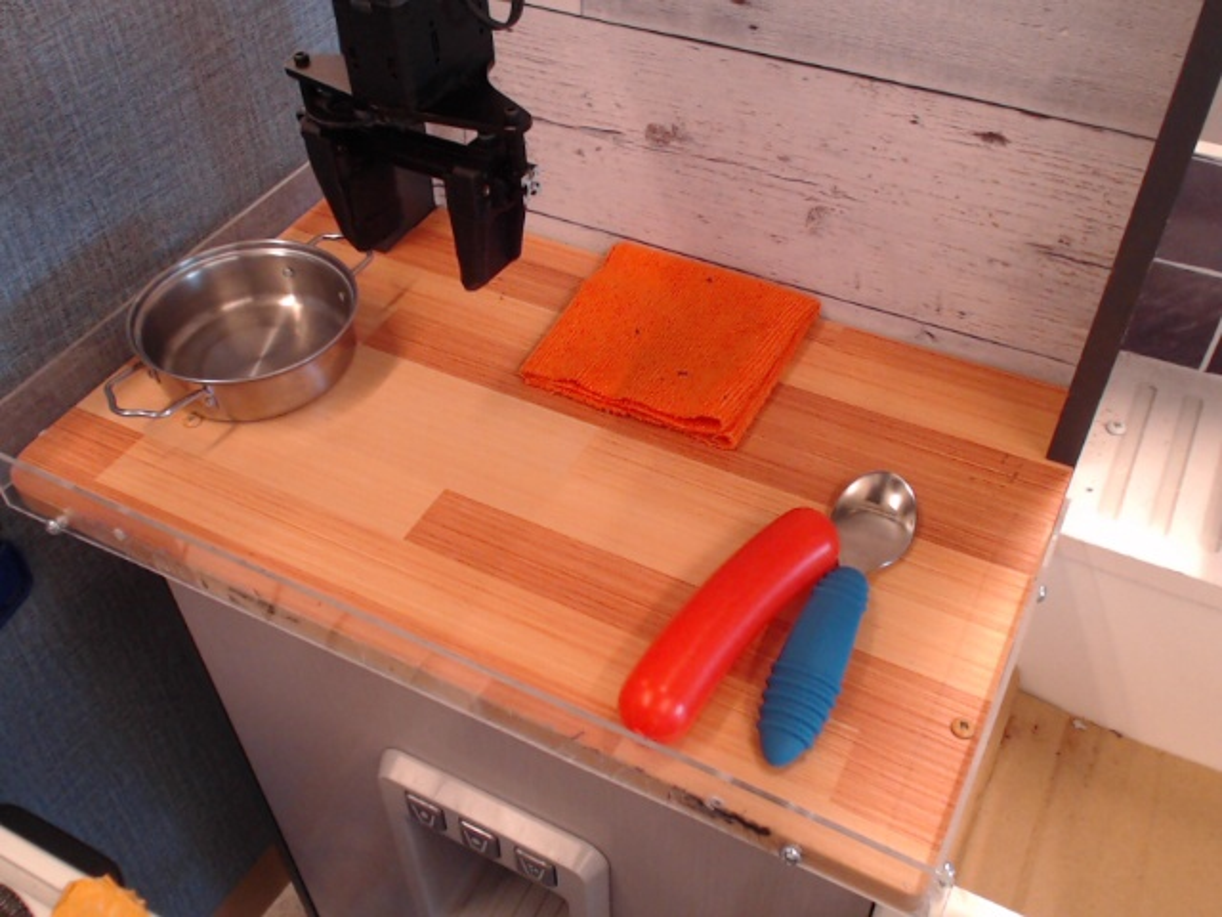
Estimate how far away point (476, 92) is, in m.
0.389
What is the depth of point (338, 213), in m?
0.432
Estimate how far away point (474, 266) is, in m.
0.410
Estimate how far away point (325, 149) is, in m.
0.411
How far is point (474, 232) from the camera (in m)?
0.397
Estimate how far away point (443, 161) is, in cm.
39.7
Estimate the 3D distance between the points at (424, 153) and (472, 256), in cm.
3.8
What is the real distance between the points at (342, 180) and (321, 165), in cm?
0.9
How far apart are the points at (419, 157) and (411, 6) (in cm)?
5.5
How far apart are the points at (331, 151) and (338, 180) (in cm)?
1.1
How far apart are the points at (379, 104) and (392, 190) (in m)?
0.061
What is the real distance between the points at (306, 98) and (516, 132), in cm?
9.5
